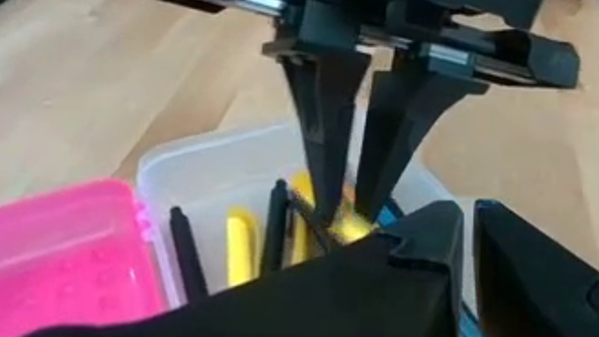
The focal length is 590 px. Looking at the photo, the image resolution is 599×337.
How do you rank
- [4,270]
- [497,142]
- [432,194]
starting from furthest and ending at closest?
1. [497,142]
2. [4,270]
3. [432,194]

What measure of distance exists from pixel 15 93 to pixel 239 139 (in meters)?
0.229

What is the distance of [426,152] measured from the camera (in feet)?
1.204

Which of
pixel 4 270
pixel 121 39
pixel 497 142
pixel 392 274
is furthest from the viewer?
pixel 121 39

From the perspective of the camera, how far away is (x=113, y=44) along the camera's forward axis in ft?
1.735

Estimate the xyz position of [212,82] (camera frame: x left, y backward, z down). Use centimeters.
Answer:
(6.5, -46.2, -6.6)

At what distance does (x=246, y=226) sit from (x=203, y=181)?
0.046 m

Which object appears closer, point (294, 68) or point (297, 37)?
point (297, 37)

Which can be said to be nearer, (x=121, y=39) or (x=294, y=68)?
(x=294, y=68)

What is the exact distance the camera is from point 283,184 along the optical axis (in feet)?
1.102

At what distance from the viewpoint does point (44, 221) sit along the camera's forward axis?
1.045 feet

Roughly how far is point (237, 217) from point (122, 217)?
5.8 cm

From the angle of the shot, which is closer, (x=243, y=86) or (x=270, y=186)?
(x=270, y=186)

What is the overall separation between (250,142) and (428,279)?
0.273m

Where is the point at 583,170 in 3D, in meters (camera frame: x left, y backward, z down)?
(-0.171, -0.336, 0.002)

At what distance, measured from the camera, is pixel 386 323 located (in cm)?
6.2

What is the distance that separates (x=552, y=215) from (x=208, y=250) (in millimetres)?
185

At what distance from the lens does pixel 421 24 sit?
0.751 ft

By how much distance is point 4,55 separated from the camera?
529mm

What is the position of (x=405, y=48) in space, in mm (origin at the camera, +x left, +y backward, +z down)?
(-46, -249, -52)

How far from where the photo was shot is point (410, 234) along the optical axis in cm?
8.7

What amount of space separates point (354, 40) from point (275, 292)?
0.167 m

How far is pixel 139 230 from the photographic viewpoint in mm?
286
